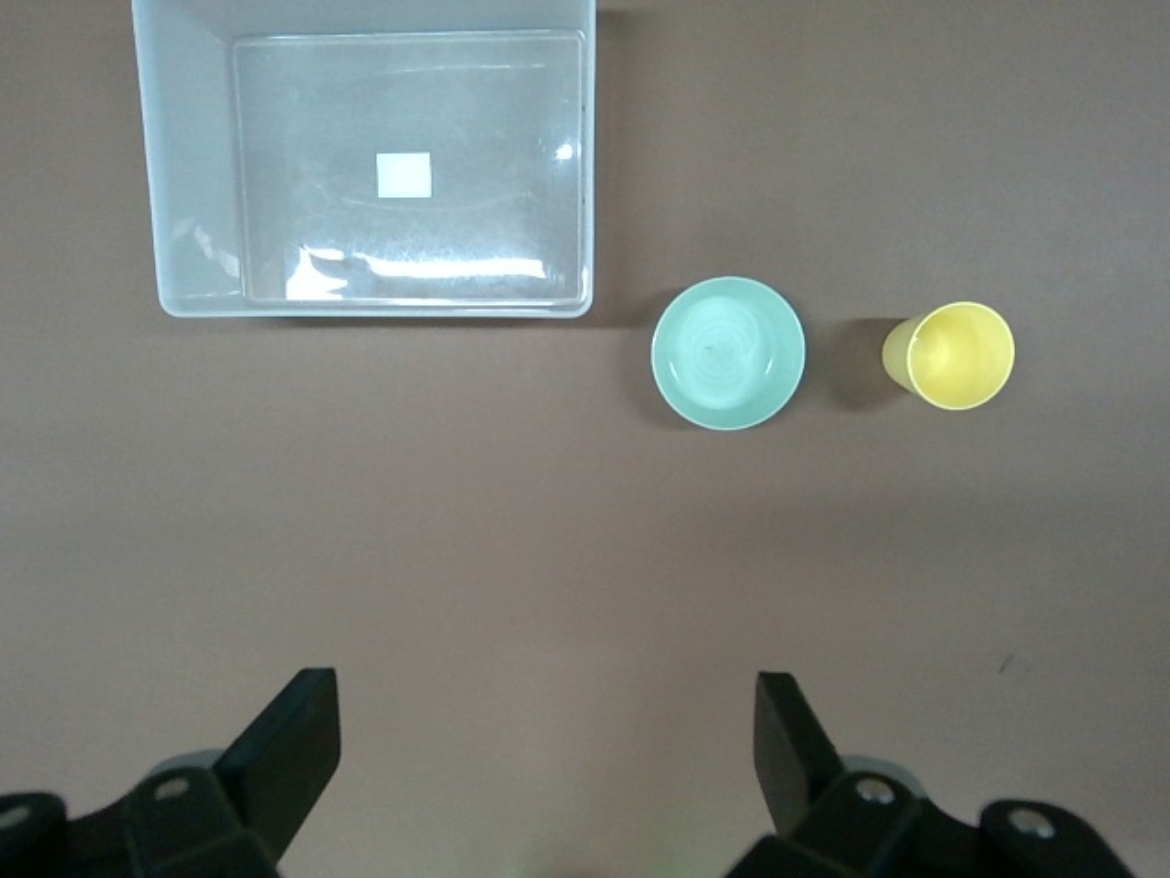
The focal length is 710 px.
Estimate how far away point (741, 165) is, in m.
0.573
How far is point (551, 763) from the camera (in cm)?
66.8
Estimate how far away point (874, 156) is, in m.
0.566
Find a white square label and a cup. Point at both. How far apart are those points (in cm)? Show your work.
White square label: pixel (404, 172), depth ≈ 58.8 cm
Cup: pixel (953, 355), depth ≈ 55.6 cm
Difference in the image plane ≈ 46.8 cm
Depth difference = 58.8 - 55.6 = 3.2 cm
Distance = √(difference in the image plane² + depth difference²) = √(46.8² + 3.2²) = 46.9 cm
